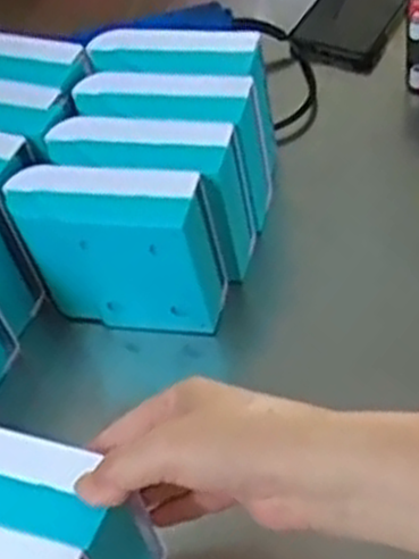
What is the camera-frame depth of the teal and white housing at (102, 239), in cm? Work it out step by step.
Edge pixels: (24, 243), (216, 245)
Real size parallel to the image plane ~ 12.1 cm
Size in the image = sqrt((216 - 24)**2 + (245 - 243)**2) = 192 px
Focal length ~ 900 px
Distance from the camera = focal length * real size / size in the image = 900 * 12.1 / 192 = 56.7 cm
